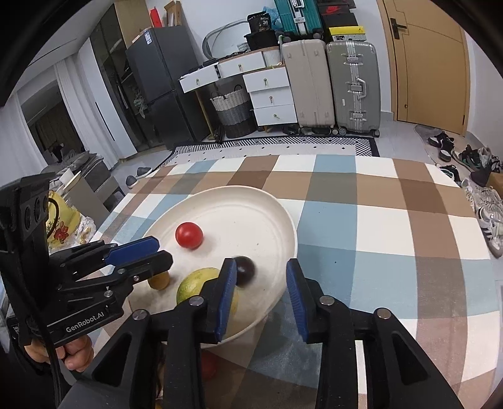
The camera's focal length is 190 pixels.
nearer the camera, the green-yellow round fruit @ (196, 283) or the small brown fruit @ (159, 280): the green-yellow round fruit
the red tomato @ (189, 235) breadth: 34 mm
